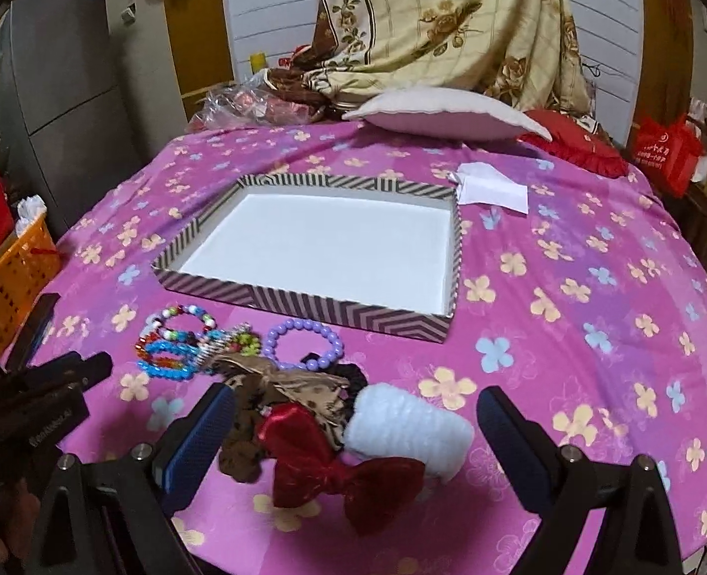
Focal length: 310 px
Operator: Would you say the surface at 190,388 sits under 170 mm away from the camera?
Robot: no
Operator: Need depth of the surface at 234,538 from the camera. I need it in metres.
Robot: 0.147
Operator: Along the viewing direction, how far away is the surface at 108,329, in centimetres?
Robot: 28.6
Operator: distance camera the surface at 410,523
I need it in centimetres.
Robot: 15.6
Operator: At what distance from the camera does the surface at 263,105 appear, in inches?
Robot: 34.7
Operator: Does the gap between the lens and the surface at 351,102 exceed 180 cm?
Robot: no
